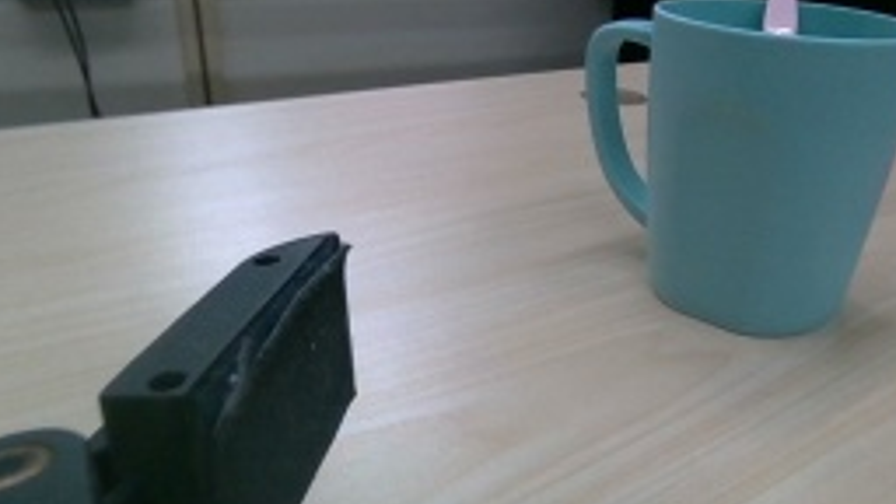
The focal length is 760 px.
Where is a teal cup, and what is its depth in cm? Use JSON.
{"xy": [778, 110], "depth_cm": 21.8}
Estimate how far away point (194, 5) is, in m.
1.29
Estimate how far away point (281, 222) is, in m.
0.32
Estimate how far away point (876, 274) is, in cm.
30.5
